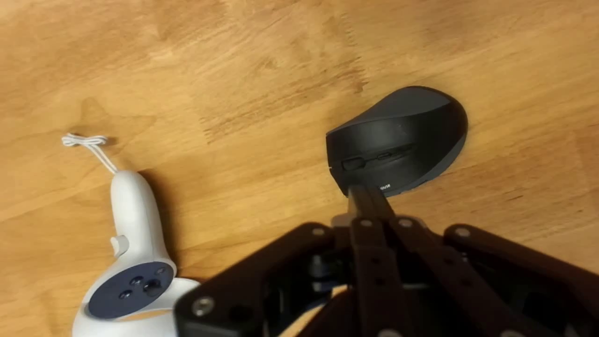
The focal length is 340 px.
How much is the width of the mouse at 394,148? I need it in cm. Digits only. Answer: 6.4
